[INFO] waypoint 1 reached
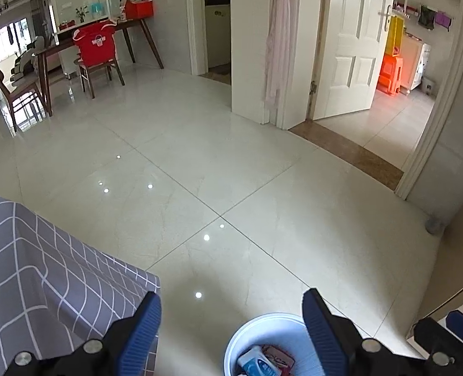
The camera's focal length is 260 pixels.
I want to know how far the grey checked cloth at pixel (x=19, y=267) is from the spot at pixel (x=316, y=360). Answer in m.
0.611 m

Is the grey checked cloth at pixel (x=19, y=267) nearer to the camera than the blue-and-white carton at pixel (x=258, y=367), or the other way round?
The grey checked cloth

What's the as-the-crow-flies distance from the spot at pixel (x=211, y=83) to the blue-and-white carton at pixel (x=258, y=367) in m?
2.273 m

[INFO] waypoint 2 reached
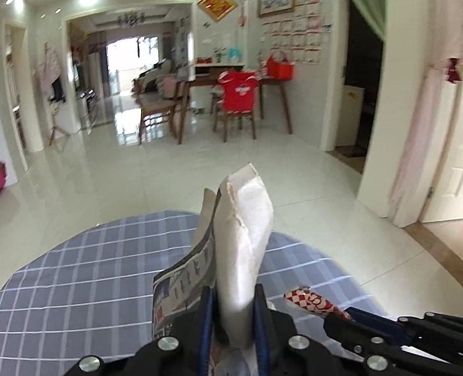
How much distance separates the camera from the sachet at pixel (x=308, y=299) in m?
0.161 m

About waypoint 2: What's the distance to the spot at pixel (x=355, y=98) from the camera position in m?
2.551 m

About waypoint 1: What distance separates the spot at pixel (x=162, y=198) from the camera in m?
1.157 m

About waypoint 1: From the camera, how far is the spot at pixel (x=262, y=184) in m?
1.225 m

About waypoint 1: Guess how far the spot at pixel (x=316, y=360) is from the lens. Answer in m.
0.484 m

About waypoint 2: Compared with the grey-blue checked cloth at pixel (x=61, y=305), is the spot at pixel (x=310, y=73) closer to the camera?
Nope

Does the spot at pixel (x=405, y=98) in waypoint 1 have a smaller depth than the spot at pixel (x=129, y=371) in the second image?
Nope

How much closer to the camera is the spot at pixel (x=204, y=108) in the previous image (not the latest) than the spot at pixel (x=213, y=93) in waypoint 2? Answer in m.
1.822 m

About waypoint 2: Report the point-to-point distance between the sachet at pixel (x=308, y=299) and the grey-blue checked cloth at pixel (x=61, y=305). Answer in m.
0.287 m

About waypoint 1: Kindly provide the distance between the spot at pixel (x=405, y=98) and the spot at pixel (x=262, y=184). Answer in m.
2.568 m

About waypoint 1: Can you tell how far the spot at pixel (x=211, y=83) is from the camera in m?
2.288 m

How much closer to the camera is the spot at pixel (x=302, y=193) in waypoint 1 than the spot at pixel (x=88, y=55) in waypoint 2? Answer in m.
2.841 m

